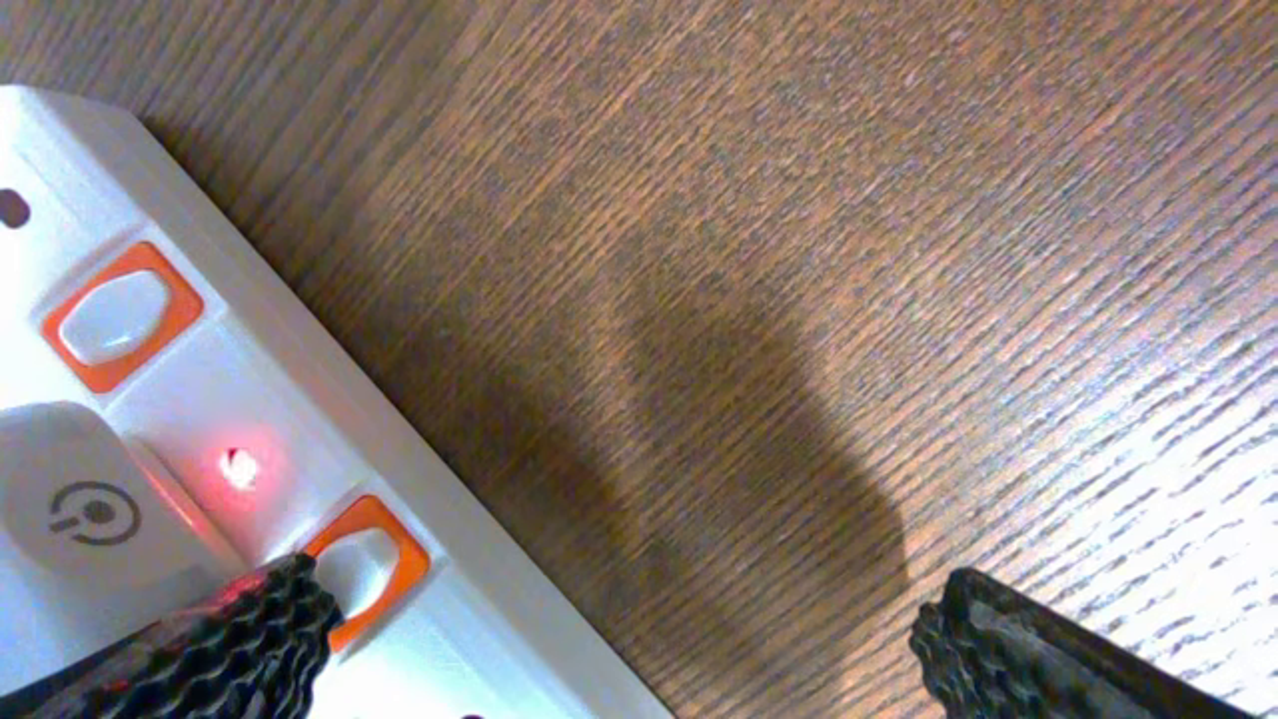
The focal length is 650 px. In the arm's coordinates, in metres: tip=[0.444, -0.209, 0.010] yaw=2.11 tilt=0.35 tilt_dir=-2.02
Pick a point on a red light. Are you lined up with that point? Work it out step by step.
Red light: at (236, 462)
Spot straight below the gripper: (654, 540)
Gap right in the picture ≈ -0.062 m
Gap up in the picture ≈ 0.017 m
Picture right, in the arm's axes = (cos(yaw), sin(yaw)) = (cos(2.11), sin(2.11)) = (-0.513, 0.858)
Picture up, in the arm's axes = (-sin(yaw), cos(yaw)) = (-0.858, -0.513)
Move = gap right * picture right + gap up * picture up = -0.062 * (-0.513, 0.858) + 0.017 * (-0.858, -0.513) = (0.017, -0.062) m
Goal = tip + move = (0.444, -0.209) + (0.017, -0.062) = (0.461, -0.271) m
Length of the move = sqrt(0.017^2 + (-0.062)^2) = 0.064 m
Lined up (within 0.02 m)? 0.064 >= 0.02, so no
